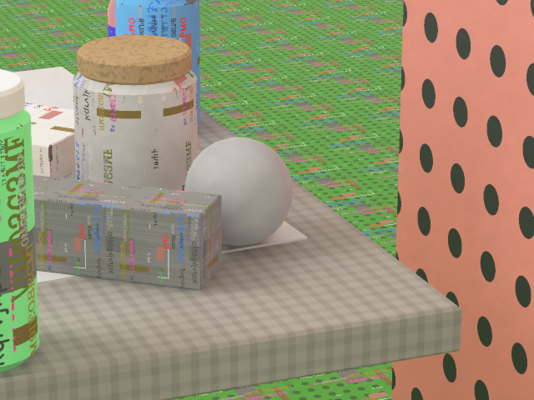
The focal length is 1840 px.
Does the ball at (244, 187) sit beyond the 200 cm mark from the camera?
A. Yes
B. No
B

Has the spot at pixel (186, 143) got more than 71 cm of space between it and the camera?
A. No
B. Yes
B

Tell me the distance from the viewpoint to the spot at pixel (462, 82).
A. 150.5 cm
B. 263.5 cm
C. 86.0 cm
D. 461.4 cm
A

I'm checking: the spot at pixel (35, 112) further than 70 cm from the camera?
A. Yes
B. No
A

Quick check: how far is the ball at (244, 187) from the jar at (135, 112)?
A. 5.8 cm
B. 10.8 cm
B

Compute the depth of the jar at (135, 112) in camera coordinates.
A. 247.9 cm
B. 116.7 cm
B

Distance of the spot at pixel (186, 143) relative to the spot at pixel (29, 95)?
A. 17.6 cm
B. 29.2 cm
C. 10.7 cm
B

